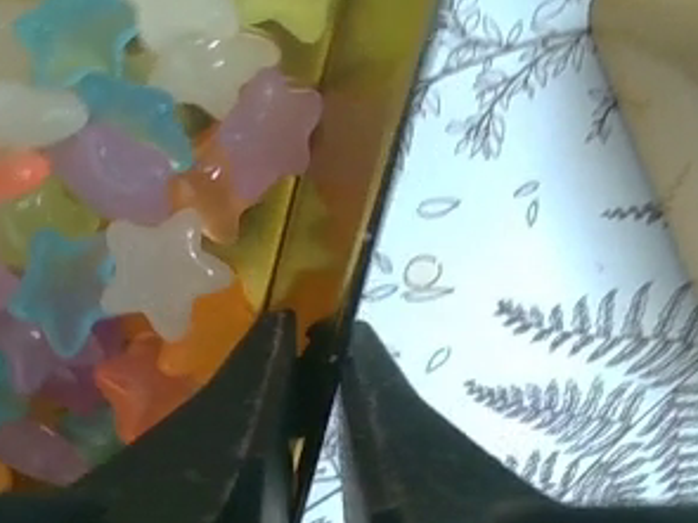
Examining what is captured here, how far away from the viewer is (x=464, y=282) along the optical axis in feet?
0.62

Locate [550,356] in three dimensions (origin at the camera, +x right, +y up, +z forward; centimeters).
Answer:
(4.3, -2.0, 20.1)

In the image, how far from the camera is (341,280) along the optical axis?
13.3cm

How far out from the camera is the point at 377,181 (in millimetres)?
137

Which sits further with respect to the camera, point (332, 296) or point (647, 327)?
point (647, 327)

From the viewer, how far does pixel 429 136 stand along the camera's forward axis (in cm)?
17.1

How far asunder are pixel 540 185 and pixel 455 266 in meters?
0.02

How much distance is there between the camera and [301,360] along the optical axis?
0.14 meters

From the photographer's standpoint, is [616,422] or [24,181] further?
[616,422]

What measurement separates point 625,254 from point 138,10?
4.43 inches

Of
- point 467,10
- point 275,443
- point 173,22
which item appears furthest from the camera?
point 467,10

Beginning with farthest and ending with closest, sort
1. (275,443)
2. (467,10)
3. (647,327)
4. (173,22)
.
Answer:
(647,327)
(467,10)
(173,22)
(275,443)

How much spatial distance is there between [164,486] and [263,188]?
0.07 metres

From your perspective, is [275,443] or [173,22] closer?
[275,443]

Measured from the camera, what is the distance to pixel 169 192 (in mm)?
143

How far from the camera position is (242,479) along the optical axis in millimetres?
83

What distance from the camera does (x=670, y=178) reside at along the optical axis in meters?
0.17

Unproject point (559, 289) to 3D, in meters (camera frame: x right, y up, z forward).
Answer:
(0.043, -0.006, 0.194)

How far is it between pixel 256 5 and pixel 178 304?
0.05 metres

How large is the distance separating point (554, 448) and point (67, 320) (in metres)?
0.12

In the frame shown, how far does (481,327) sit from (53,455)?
8.8 cm

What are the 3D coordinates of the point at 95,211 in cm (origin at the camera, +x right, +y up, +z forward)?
(-3.9, 0.8, 14.2)

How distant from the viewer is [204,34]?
13.6 centimetres
